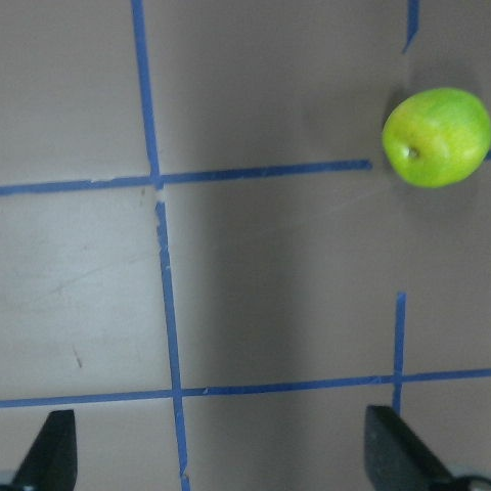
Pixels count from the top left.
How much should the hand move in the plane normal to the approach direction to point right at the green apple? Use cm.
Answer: Right by 19.1 centimeters, up by 12.4 centimeters
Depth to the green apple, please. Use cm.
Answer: 37.8 centimeters
